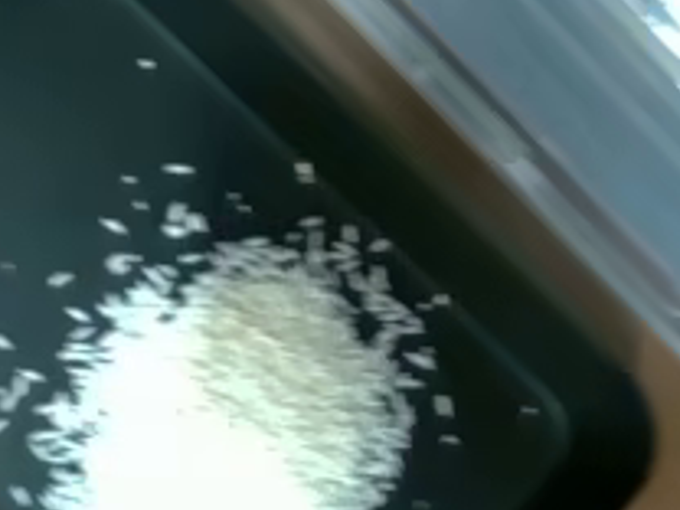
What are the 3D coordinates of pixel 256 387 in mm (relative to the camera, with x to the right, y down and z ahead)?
(-28, 44, 348)

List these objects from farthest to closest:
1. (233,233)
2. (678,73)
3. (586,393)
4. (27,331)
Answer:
(586,393), (233,233), (27,331), (678,73)

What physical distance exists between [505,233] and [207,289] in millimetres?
105

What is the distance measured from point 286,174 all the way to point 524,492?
135 millimetres

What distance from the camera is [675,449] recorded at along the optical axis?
38.8 cm

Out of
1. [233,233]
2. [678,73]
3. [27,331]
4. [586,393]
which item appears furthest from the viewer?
[586,393]

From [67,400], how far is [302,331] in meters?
0.081

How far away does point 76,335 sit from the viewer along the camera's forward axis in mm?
334

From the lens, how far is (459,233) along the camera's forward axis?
0.372m

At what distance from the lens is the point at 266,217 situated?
1.168 feet

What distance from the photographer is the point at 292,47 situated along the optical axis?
0.365 metres

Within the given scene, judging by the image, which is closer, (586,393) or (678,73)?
(678,73)

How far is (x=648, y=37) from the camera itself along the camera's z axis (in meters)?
0.282

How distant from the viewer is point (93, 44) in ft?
1.142

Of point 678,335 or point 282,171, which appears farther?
point 678,335

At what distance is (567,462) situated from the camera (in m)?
0.374

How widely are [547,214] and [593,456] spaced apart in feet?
0.277

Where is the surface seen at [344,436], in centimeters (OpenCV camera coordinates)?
(0.1, 6.1, 35.4)

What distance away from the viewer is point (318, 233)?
36.0cm

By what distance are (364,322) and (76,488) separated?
0.361 feet

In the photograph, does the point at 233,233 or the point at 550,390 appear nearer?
the point at 233,233

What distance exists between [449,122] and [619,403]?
0.366 ft

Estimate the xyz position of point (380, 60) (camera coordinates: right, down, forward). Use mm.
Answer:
(12, -66, 375)
